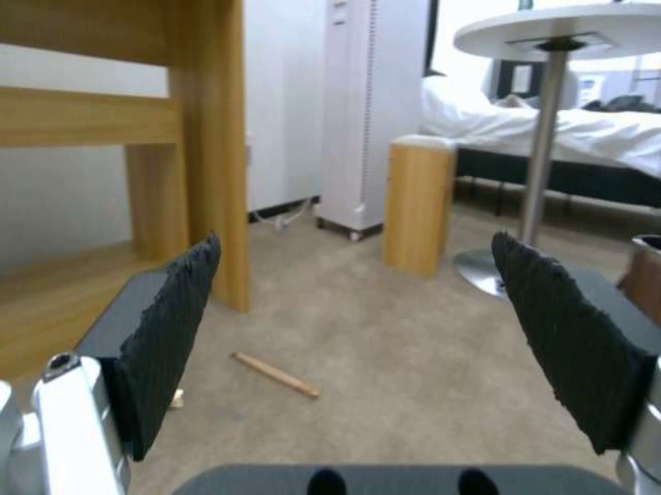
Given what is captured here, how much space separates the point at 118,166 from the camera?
1.269m

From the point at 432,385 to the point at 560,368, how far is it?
76.2 centimetres

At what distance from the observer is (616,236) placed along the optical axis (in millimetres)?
2024

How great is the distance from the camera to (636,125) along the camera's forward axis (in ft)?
5.821

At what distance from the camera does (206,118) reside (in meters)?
0.990

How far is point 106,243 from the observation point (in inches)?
49.79

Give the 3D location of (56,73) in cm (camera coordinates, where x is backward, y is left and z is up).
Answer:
(-109.4, 91.4, 43.7)

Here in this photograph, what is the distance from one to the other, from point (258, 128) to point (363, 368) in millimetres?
1276

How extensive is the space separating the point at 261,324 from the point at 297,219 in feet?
3.276

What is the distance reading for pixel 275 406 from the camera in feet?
2.372

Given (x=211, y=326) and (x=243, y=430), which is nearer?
(x=243, y=430)

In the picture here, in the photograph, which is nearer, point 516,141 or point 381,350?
point 381,350

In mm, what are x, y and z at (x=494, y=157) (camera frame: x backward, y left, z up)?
(-2288, -1121, 469)

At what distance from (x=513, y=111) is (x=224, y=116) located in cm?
195.2

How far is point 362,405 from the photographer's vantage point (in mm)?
739

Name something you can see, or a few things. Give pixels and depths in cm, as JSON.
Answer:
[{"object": "stick", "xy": [275, 375], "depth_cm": 80.0}]

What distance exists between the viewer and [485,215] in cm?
228.2

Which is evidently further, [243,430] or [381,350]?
[381,350]
